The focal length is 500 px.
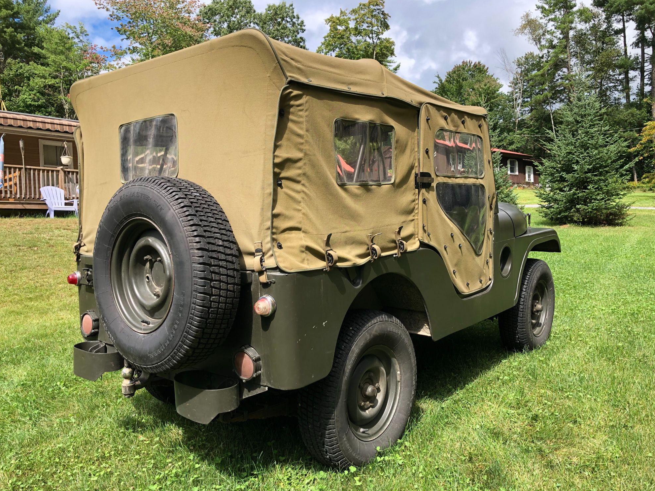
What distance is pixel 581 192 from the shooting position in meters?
16.6

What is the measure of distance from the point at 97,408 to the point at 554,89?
160 ft

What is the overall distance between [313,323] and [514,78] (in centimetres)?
5306

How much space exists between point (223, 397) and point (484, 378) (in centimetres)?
272

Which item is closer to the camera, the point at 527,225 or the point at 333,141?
the point at 333,141

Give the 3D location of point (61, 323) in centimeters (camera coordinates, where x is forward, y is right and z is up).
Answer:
(641, -340, -99)

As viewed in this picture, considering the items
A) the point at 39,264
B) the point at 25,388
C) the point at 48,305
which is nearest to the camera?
the point at 25,388

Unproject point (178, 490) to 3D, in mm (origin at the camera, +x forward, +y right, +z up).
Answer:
(2895, -859, -1414)

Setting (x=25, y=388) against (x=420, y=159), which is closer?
(x=420, y=159)

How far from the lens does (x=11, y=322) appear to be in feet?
21.2

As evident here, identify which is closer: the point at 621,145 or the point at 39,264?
the point at 39,264

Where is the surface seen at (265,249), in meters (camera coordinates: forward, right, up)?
(2.64, -0.33, -0.02)

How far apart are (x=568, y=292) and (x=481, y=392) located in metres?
4.27

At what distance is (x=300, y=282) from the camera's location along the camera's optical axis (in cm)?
262

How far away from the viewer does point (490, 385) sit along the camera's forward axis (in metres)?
4.33

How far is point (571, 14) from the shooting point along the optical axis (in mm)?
42576

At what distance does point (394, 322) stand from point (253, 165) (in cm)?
139

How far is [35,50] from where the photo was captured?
101ft

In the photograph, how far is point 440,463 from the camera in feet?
10.2

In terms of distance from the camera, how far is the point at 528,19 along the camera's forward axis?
45361mm

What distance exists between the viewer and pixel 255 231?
268cm

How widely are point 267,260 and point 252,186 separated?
16.4 inches

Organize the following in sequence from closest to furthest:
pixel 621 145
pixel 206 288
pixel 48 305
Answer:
pixel 206 288 → pixel 48 305 → pixel 621 145
